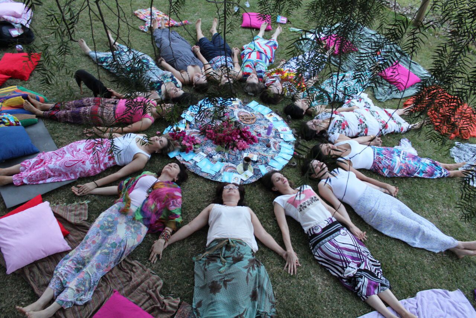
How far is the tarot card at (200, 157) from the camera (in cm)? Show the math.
Edge pixels: (194, 160), (204, 153)
Physical span: about 18.2 cm
Span in the image = sqrt((204 - 194)^2 + (160 - 153)^2) = 12 px
Focal length: about 270 px
Depth = focal length * physical span / span in the image = 270 * 18.2 / 12 = 409.5 cm
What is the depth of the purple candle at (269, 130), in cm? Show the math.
Edge pixels: (271, 123), (268, 136)
Physical span: about 23.0 cm
Span in the image = sqrt((271 - 268)^2 + (136 - 123)^2) = 13 px
Depth = focal length * physical span / span in the image = 270 * 23.0 / 13 = 477.7 cm
